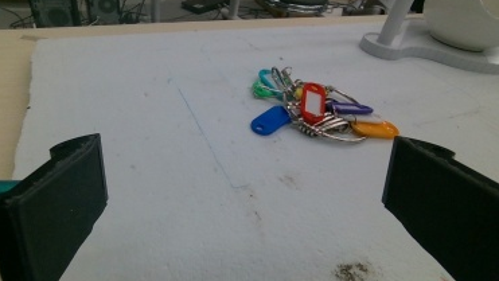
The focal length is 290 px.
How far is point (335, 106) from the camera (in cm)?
26.8
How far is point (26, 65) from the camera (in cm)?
32.5
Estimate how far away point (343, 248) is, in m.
0.180
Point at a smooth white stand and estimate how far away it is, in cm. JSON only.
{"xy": [406, 41], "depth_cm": 42.4}
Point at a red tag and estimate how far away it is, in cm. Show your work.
Location: (312, 101)
Endpoints: (301, 103), (324, 105)
Span in the image = sqrt((324 - 301)^2 + (105 - 103)^2) = 23 px
Physical span: about 2.2 cm
Depth = focal length * physical span / span in the image = 290 * 2.2 / 23 = 27.7 cm
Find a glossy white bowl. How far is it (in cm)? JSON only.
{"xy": [462, 7], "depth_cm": 38.6}
